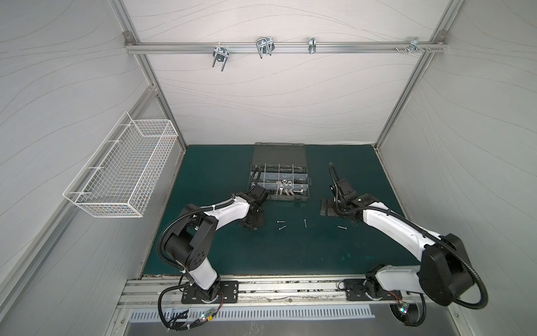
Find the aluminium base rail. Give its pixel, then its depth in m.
(324, 293), 0.758 m
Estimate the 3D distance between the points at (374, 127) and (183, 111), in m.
1.076
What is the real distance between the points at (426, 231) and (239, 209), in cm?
47.5
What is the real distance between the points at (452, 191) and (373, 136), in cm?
55.0
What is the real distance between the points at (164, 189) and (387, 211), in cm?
103.0
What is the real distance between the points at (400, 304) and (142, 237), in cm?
103.7
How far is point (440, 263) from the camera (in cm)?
41.8
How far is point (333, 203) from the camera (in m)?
0.795
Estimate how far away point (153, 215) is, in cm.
95.5
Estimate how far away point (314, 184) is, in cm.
102.3
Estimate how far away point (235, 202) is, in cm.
63.0
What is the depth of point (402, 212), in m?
0.971
